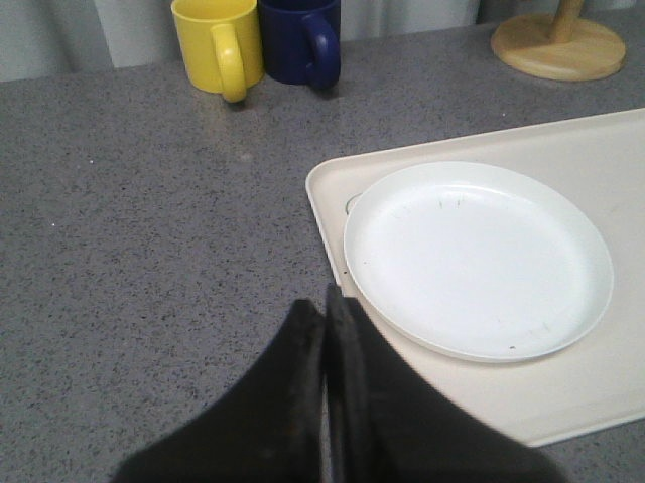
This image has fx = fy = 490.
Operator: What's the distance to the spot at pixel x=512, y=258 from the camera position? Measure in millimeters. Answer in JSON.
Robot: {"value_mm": 364}
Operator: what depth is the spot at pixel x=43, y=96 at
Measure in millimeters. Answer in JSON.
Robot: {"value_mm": 548}
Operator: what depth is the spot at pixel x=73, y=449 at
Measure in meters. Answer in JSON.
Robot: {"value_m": 0.278}
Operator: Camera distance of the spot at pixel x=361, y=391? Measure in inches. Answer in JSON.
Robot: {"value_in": 3.1}
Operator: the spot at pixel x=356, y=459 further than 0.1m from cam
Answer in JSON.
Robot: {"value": false}
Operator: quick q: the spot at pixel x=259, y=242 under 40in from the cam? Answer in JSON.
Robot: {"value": true}
